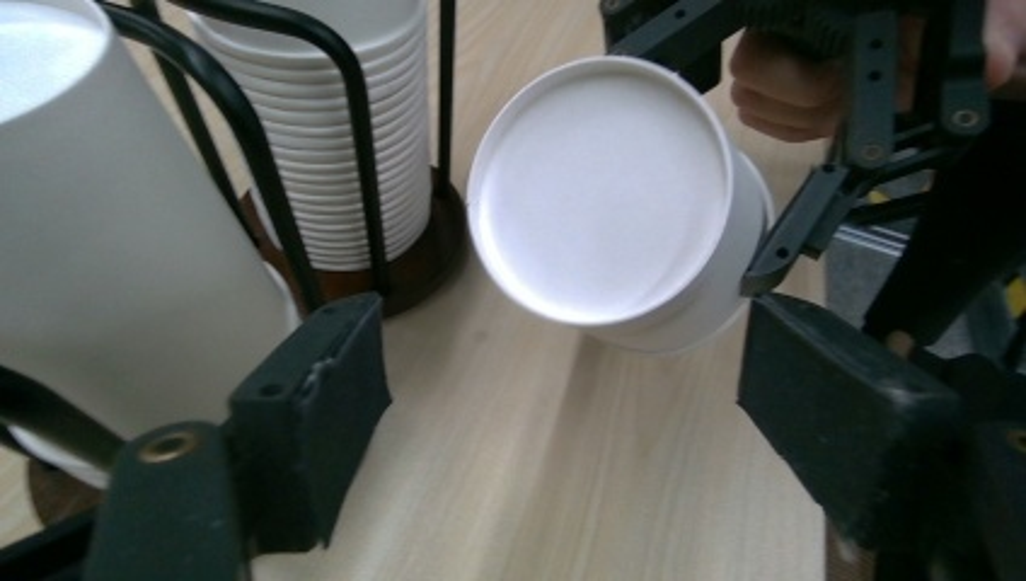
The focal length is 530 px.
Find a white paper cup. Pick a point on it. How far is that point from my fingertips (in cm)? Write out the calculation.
Where the fingertips would meet: pixel (558, 325), depth ≈ 11.4 cm
White paper cup: pixel (618, 194), depth ≈ 10.7 cm
Forward = object depth − fingertip depth = 10.7 − 11.4 = -0.7 cm
Right of the fingertips ≈ 1.2 cm
Down from the fingertips ≈ -2.7 cm
Straight-line distance = √(forward² + right² + down²) = √((-0.7)² + 1.2² + (-2.7)²) = 3.0 cm
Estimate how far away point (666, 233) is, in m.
0.103
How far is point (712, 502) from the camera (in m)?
0.197
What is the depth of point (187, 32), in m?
0.345
